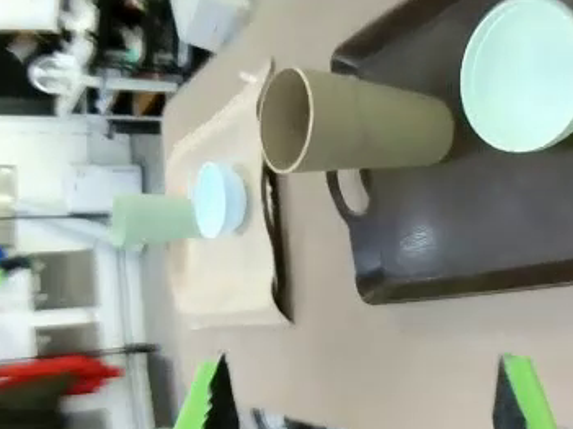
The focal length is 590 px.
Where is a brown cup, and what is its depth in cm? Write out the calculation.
Position in the image: (356, 123)
Edges: (355, 75), (355, 168)
Span in pixels = 168 − 75 = 93 px
True span ≈ 7.7 cm
Depth = focal length × true span / span in pixels = 590 × 7.7 / 93 = 48.8 cm
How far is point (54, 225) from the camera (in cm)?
368.4
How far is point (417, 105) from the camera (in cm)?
51.4
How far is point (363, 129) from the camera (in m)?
0.468
